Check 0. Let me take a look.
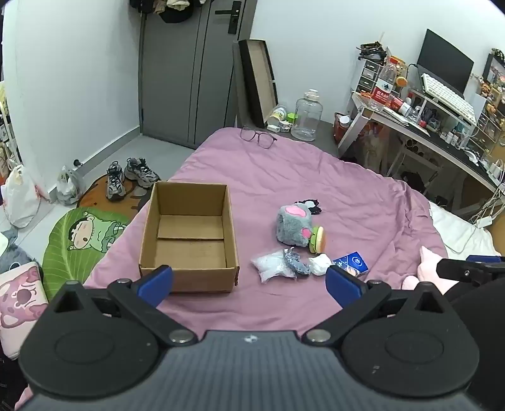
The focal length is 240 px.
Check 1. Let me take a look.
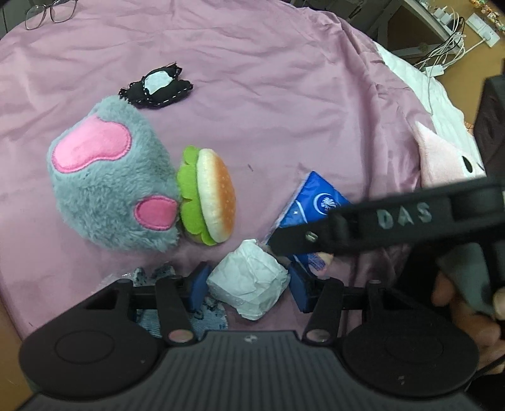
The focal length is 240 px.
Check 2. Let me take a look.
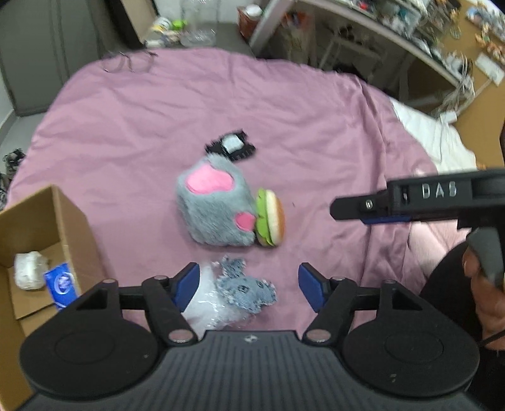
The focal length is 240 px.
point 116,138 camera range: 30.8 cm
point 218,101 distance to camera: 38.7 cm
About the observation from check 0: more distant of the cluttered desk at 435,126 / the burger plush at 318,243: the cluttered desk
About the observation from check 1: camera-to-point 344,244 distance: 8.6 cm
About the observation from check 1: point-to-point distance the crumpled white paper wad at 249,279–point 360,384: 9.5 cm
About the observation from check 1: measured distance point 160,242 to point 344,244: 9.0 cm
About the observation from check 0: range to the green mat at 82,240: 89.0 cm
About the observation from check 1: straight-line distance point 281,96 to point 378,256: 18.5 cm
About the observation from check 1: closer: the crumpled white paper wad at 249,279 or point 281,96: the crumpled white paper wad at 249,279
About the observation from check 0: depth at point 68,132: 99.7 cm
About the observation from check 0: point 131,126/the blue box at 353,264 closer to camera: the blue box at 353,264
